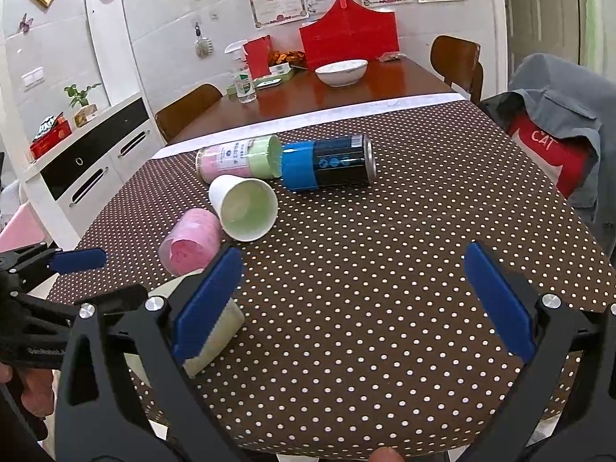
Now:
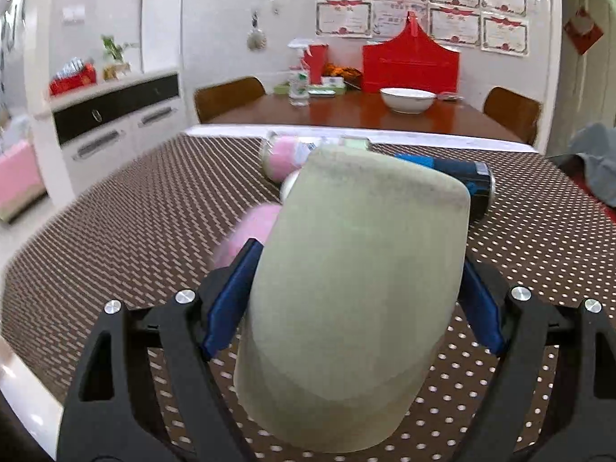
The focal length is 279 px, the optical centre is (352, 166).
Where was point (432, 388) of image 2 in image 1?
[298, 329]
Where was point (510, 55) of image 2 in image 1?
[450, 1]
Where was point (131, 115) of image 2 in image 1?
[109, 151]
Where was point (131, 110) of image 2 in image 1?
[108, 146]
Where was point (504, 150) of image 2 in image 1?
[426, 104]
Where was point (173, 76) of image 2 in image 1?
[137, 102]
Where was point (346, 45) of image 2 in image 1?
[287, 30]
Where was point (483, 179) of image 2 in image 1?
[358, 151]
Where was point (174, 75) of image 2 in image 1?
[138, 101]
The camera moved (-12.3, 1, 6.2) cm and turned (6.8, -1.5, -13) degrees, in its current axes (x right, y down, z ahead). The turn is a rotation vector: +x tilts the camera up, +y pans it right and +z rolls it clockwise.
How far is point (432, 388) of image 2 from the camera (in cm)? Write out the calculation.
In image 1: (298, 329)
Lens distortion: too large to triangulate
Depth ≈ 12.5 cm
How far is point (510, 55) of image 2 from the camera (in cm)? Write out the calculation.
In image 1: (450, 1)
Lens distortion: too large to triangulate
Depth ≈ 118.5 cm
